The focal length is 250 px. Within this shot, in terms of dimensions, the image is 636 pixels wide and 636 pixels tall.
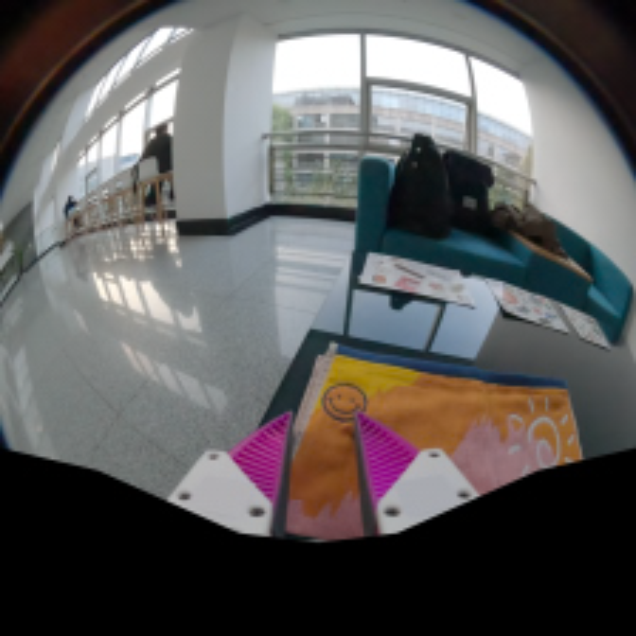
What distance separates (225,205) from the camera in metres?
2.151

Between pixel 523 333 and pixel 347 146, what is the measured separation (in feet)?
9.246

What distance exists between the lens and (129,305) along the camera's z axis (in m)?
1.202

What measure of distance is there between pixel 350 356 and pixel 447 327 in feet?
0.516

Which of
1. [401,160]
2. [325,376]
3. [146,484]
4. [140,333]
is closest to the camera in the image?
[325,376]

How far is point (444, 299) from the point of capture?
38.1 centimetres

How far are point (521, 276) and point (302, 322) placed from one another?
959 millimetres

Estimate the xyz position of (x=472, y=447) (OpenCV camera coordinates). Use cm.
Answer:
(13.5, 11.4, 16.2)

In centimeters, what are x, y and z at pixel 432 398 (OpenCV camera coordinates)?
(10.9, 7.8, 21.1)

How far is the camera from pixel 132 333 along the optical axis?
989 millimetres

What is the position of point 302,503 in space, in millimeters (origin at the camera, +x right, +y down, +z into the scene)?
(-11, 131, 137)

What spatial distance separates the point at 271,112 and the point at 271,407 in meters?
3.285

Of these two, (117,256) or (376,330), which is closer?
(376,330)

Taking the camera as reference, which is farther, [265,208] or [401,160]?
[265,208]

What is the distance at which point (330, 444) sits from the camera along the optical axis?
17.8cm

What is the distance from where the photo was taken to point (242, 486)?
0.243 ft

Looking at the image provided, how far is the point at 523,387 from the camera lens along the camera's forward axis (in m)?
0.204

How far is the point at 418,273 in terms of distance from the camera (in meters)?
0.456

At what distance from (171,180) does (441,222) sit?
299.5cm

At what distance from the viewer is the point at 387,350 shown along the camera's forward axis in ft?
0.921

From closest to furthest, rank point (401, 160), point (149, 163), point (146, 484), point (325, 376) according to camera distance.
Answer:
point (325, 376) < point (146, 484) < point (401, 160) < point (149, 163)

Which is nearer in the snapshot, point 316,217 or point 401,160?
point 401,160

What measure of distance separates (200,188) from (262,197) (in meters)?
0.818
